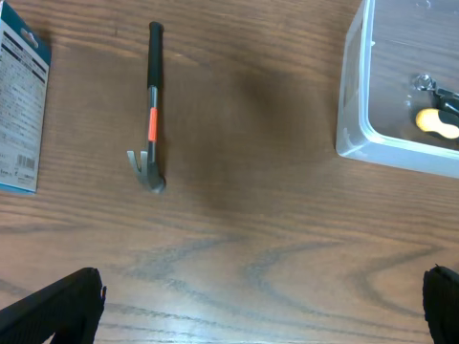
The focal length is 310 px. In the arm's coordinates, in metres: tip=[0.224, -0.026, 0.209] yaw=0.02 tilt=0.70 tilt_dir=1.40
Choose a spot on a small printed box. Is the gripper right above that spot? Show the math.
Small printed box: pixel (8, 55)
Going straight down, the gripper lands at: (235, 255)
Offset right in the picture ≈ -0.196 m
Offset up in the picture ≈ 0.160 m
Picture right, in the arm's axes = (cos(yaw), sin(yaw)) = (cos(0.02), sin(0.02)) = (1.000, 0.020)
Picture up, in the arm's axes = (-sin(yaw), cos(yaw)) = (-0.020, 1.000)
Move = offset right · picture right + offset up · picture up = -0.196 · (1.000, 0.020) + 0.160 · (-0.020, 1.000) = (-0.199, 0.156) m
Target = tip + move = (0.224, -0.026) + (-0.199, 0.156) = (0.025, 0.130) m
Distance to move = √((-0.199)² + 0.156²) = 0.253 m
Lined up (within 0.02 m)? 0.253 ≥ 0.02, so no
